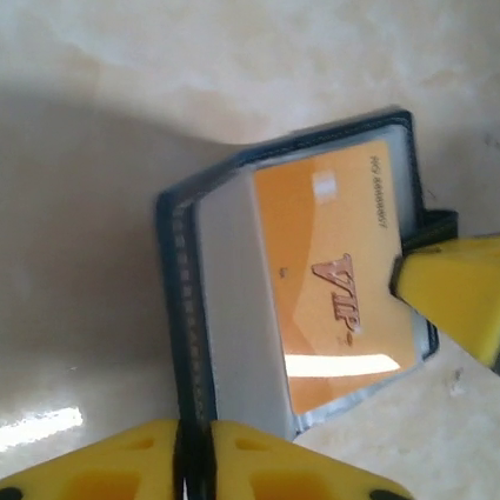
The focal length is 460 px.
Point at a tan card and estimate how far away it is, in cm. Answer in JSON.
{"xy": [326, 204], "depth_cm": 15.3}
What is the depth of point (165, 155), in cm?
13.5
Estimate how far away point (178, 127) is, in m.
0.135
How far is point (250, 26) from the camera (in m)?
0.143
